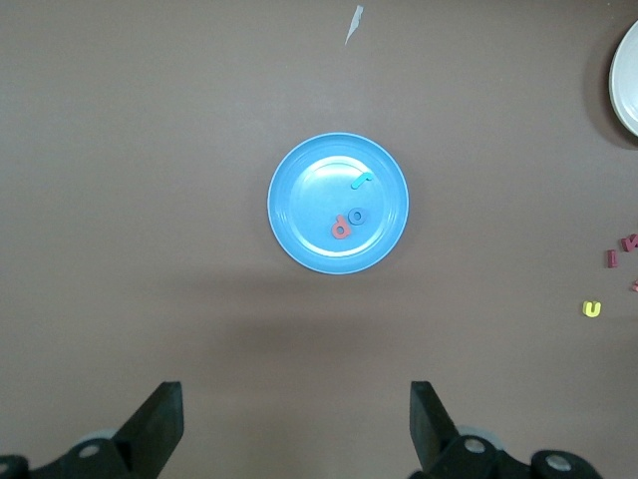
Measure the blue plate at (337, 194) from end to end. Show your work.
Real size ~ 19.7 cm
Endpoints: (338, 133), (338, 273)
Size in pixels = 273 - 133 = 140 px
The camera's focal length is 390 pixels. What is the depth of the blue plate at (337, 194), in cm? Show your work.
Distance = focal length * real size / size in pixels = 390 * 19.7 / 140 = 54.9 cm
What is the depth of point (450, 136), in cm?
56.1
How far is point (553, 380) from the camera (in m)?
0.62
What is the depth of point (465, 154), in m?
0.56
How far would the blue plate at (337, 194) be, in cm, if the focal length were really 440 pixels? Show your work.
Distance = focal length * real size / size in pixels = 440 * 19.7 / 140 = 61.9 cm
